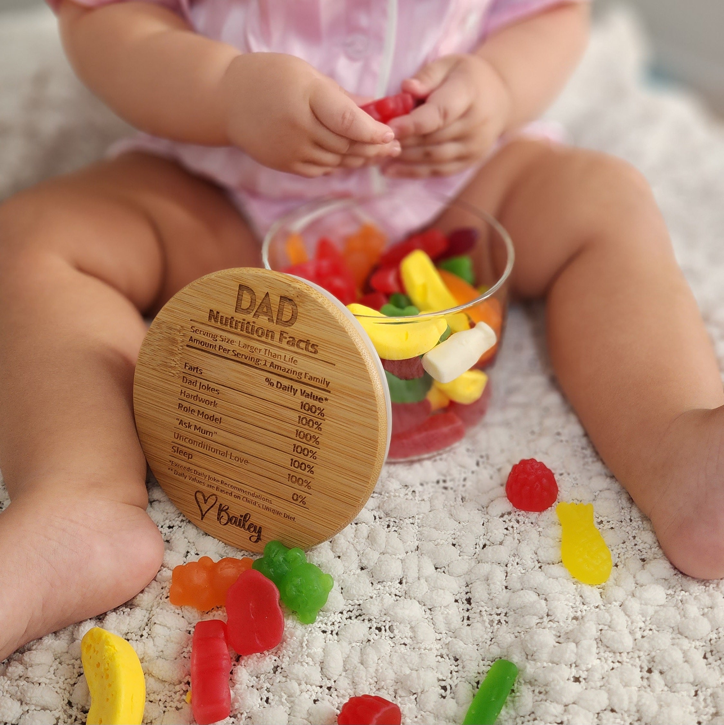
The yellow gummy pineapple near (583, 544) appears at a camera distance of 16.3 in.
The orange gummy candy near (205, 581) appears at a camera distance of 15.8 in.
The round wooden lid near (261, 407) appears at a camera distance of 16.0 in.
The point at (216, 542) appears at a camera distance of 16.9 in.
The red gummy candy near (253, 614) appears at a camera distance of 15.1 in.
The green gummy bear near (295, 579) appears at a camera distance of 15.5 in.
